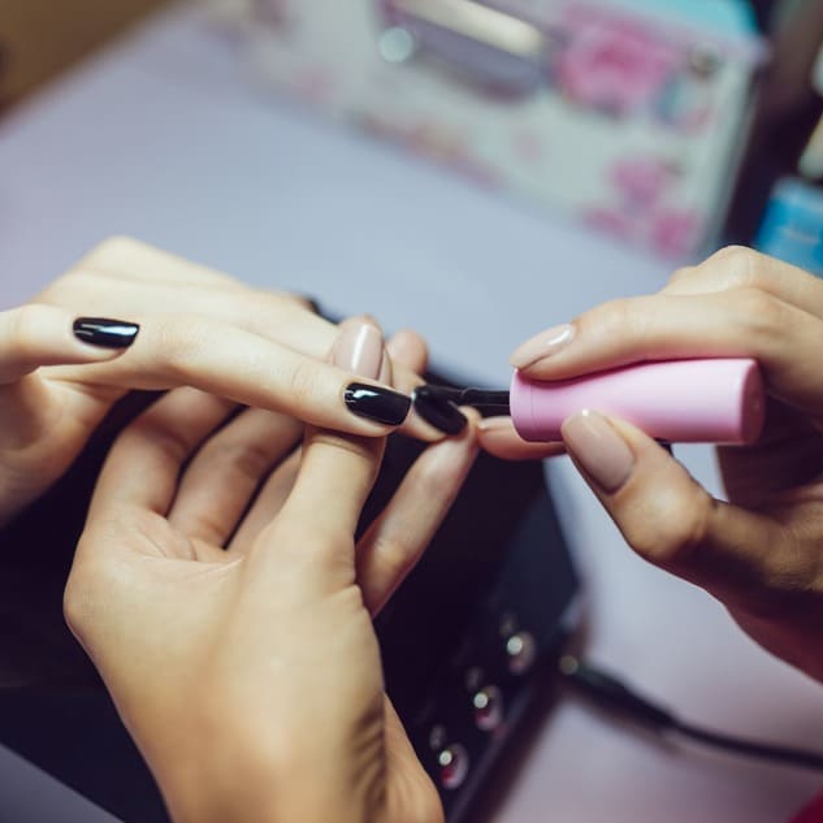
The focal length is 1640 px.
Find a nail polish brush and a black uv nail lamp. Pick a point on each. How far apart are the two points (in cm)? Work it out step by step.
Nail polish brush: pixel (633, 399), depth ≈ 36.1 cm
Black uv nail lamp: pixel (65, 727), depth ≈ 39.3 cm
Gap in the image plane ≈ 15.3 cm
Depth gap = 39.3 - 36.1 = 3.2 cm
Straight-line distance = √(gap in the image plane² + depth gap²) = √(15.3² + 3.2²) = 15.6 cm
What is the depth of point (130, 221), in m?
0.582
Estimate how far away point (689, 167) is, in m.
0.539
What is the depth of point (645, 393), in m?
0.359
